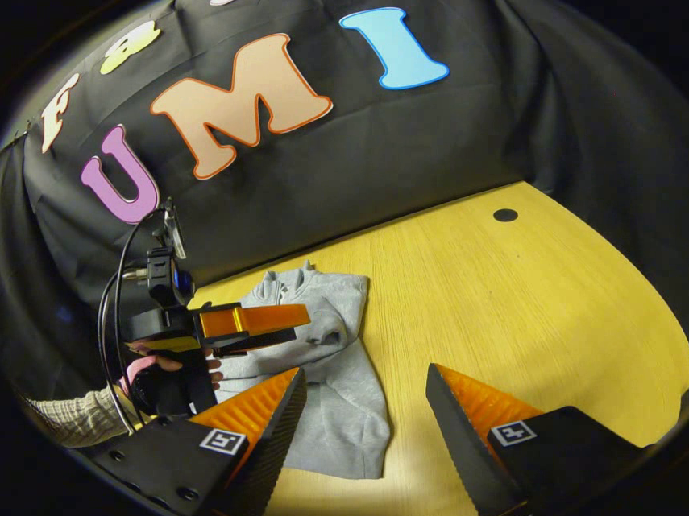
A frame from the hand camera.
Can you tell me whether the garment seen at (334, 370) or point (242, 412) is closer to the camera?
point (242, 412)
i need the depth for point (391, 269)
approximately 19.1 inches
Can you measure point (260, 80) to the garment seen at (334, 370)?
approximately 26.6 inches
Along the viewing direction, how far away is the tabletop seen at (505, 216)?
approximately 18.2 inches
